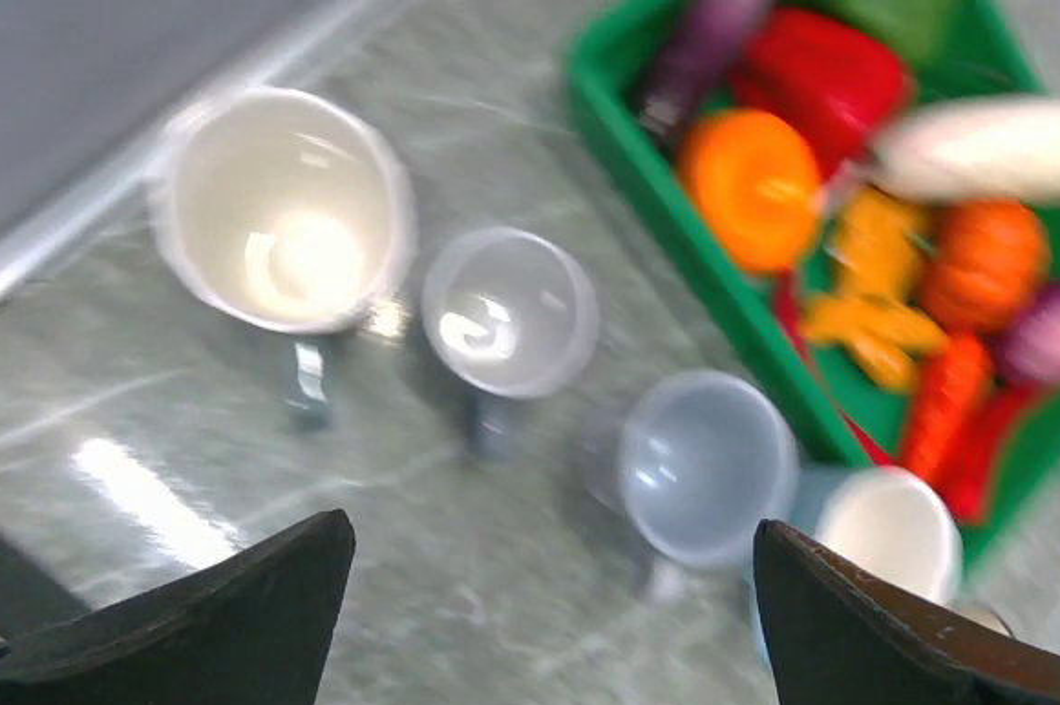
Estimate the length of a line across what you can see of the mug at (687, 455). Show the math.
True span: about 9.2 cm
Edge pixels: (655, 385), (737, 565)
Span in the image = sqrt((737 - 655)^2 + (565 - 385)^2) = 198 px
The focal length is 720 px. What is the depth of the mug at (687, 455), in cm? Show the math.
Depth = focal length * true span / span in the image = 720 * 9.2 / 198 = 33.5 cm
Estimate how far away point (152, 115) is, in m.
0.329
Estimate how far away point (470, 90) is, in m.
0.374
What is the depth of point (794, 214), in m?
0.375
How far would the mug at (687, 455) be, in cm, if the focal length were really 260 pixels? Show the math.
Depth = focal length * true span / span in the image = 260 * 9.2 / 198 = 12.1 cm
